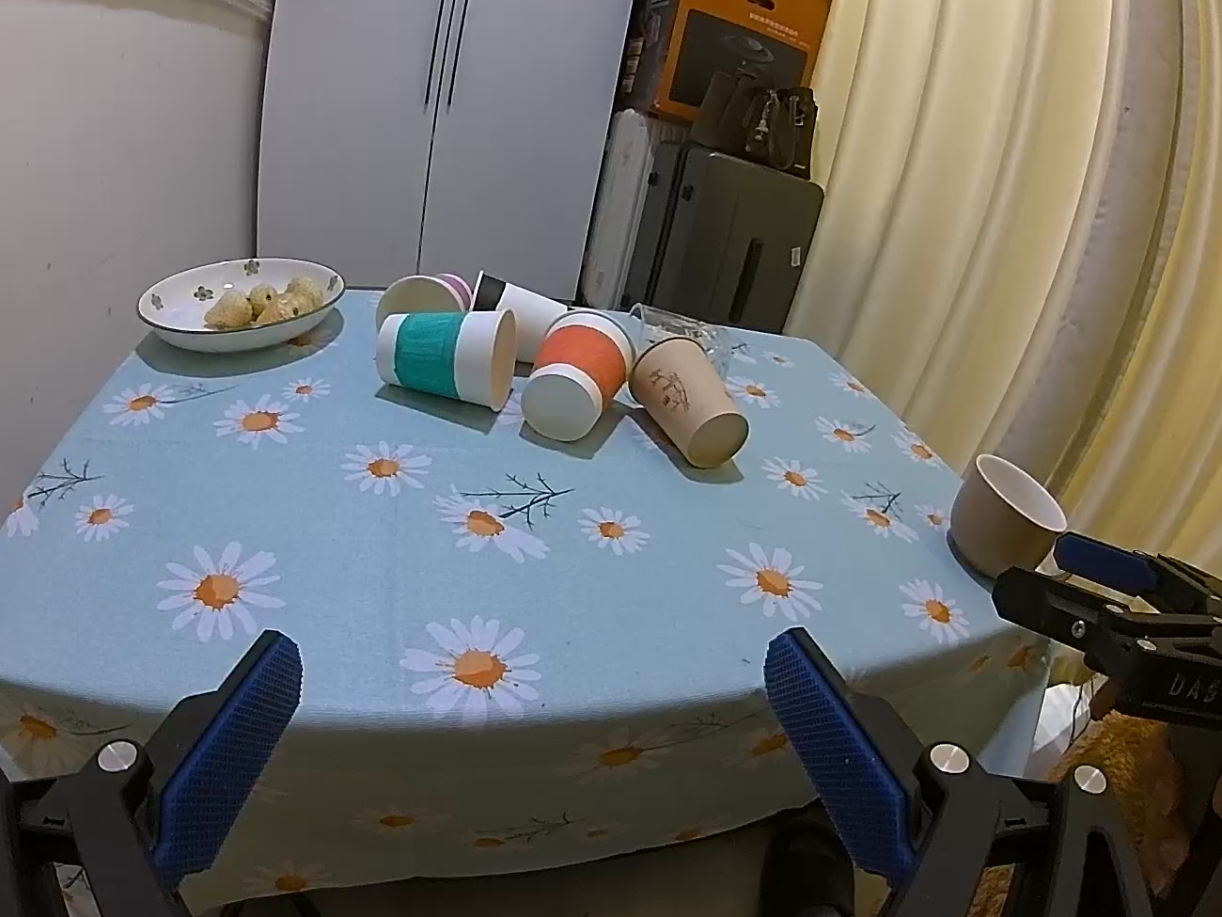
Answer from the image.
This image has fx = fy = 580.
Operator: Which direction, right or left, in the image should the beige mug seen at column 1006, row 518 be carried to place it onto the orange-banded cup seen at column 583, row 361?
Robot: Left
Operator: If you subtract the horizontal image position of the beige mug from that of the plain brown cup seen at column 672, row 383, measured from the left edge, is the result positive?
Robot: No
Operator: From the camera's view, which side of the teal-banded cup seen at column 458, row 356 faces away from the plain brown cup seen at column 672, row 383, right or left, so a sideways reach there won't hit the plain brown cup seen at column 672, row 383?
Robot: Left
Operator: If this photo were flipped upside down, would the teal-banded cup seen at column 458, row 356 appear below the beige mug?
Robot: Yes
